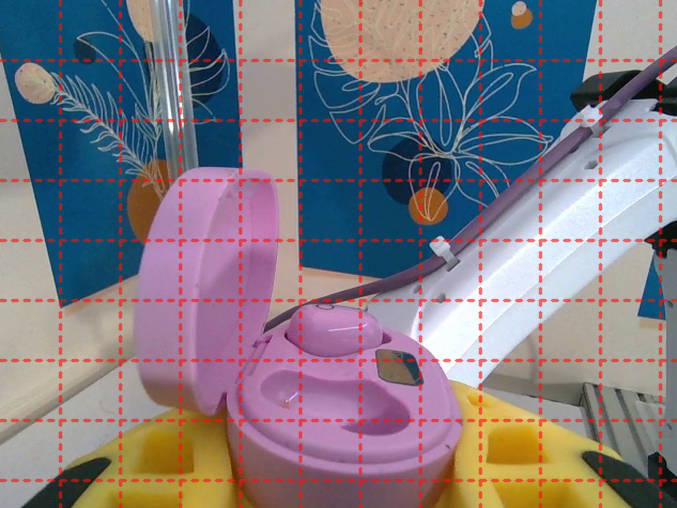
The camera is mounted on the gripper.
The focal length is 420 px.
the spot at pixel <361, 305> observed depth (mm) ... 757
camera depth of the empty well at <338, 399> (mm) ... 73
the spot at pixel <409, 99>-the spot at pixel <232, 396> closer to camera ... spot at pixel <232, 396>
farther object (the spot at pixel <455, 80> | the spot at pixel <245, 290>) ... spot at pixel <455, 80>
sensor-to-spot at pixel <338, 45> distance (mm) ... 644
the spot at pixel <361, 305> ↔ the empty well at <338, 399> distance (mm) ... 689
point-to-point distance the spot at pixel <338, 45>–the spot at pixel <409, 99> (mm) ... 140
